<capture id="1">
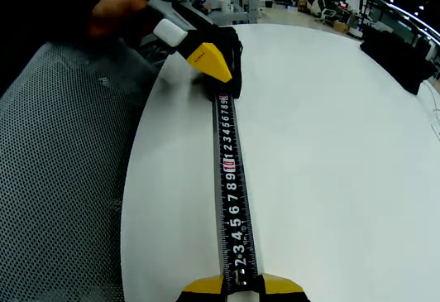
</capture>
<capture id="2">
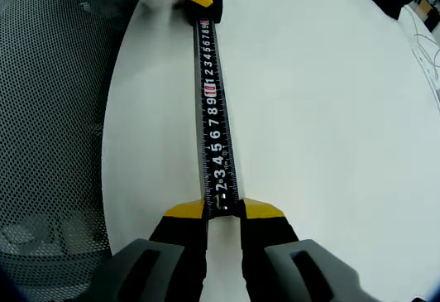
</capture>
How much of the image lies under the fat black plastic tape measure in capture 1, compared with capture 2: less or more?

Less.

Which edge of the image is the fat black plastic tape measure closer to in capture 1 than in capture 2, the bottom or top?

Bottom.

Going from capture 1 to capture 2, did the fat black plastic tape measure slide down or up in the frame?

Up.

